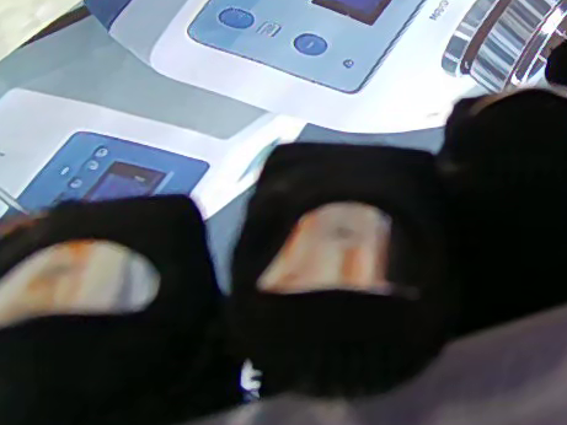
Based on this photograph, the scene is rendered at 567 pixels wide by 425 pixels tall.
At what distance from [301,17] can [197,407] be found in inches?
25.07

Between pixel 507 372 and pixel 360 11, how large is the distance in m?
0.66

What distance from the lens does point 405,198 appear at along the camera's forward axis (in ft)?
0.24

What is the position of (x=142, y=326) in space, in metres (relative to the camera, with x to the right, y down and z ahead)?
(-0.012, 0.011, 0.071)

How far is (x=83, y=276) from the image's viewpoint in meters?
0.07

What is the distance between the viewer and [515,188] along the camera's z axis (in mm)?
77

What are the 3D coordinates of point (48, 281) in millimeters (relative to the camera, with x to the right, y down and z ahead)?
(-21, 6, 74)

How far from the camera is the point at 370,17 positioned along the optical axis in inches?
27.17

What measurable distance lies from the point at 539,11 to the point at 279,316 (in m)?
0.79

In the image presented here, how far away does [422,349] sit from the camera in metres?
0.07

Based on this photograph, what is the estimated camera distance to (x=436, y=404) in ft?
0.22

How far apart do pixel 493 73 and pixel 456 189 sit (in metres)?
0.68

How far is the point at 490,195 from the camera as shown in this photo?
78mm

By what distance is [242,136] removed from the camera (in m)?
0.63

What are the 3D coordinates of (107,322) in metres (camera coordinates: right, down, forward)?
(-0.015, 0.010, 0.070)

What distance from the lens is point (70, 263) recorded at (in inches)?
2.97

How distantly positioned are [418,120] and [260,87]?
15.7 centimetres
